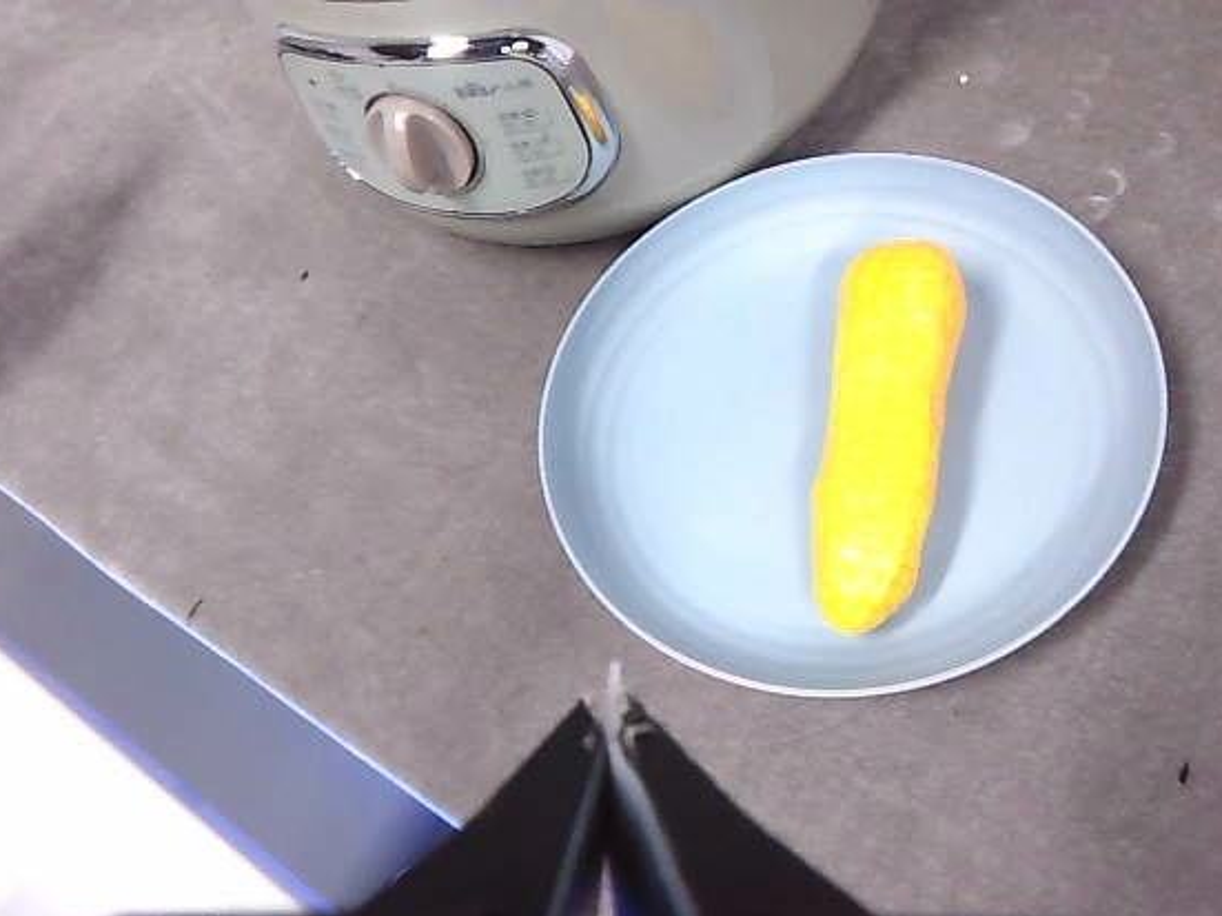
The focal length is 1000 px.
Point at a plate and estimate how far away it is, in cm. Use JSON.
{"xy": [637, 424], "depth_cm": 36.3}
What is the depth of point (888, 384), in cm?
30.8
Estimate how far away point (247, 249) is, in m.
0.47
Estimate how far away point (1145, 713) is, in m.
0.29
